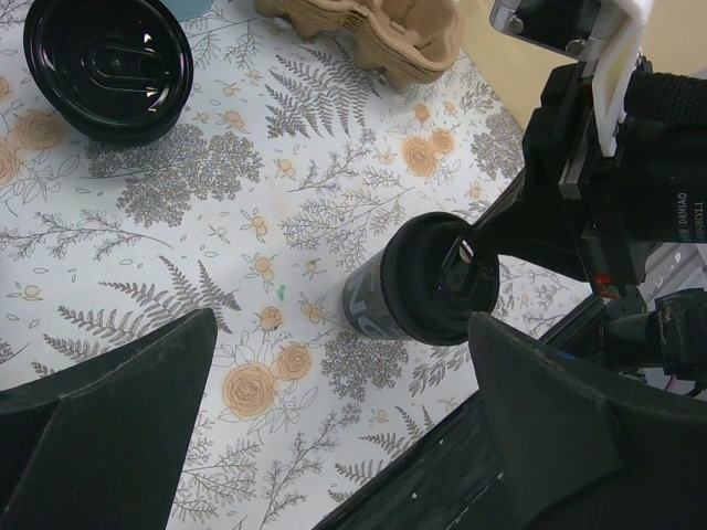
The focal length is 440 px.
**From the camera's perspective, does the hand sit right or left of the cup?**
left

**Tell me: which way should the gripper move sideways to avoid the sip lid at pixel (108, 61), left or right?**
right

**To get to the sip lid, does the cup need to travel up or down in the frame?**
up

**Would a 20 cm advance of the gripper push its fingertips past the spot where they're even with the cup?**
yes

